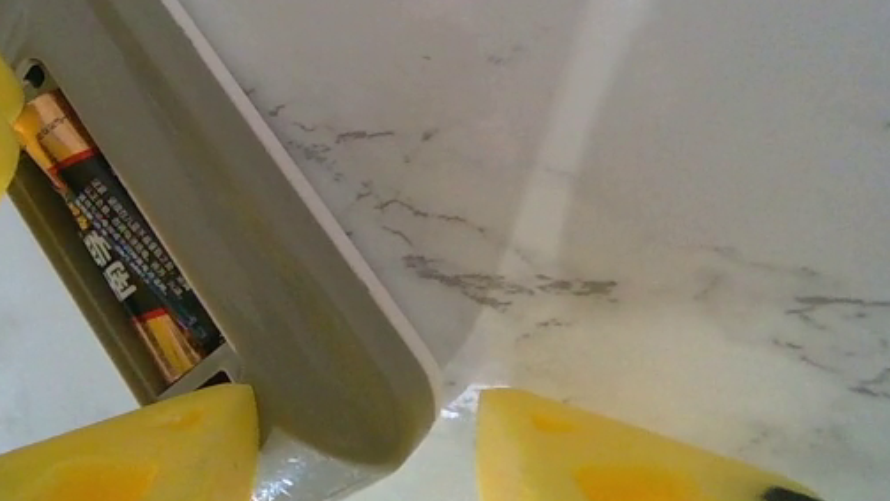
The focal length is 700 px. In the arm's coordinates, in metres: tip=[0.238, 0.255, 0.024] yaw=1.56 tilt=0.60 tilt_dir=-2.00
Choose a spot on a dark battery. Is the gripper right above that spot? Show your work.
Dark battery: at (57, 140)
Where the gripper would land: (366, 420)
Gap right in the picture ≈ -0.046 m
Gap up in the picture ≈ 0.035 m
Picture right, in the arm's axes = (cos(yaw), sin(yaw)) = (cos(1.56), sin(1.56)) = (0.011, 1.000)
Picture up, in the arm's axes = (-sin(yaw), cos(yaw)) = (-1.000, 0.011)
Move = gap right × picture right + gap up × picture up = -0.046 × (0.011, 1.000) + 0.035 × (-1.000, 0.011) = (-0.036, -0.046) m
Target = tip + move = (0.238, 0.255) + (-0.036, -0.046) = (0.202, 0.209) m
Length of the move = √((-0.036)² + (-0.046)²) = 0.058 m
Lined up (within 0.02 m)? 0.058 ≥ 0.02, so no
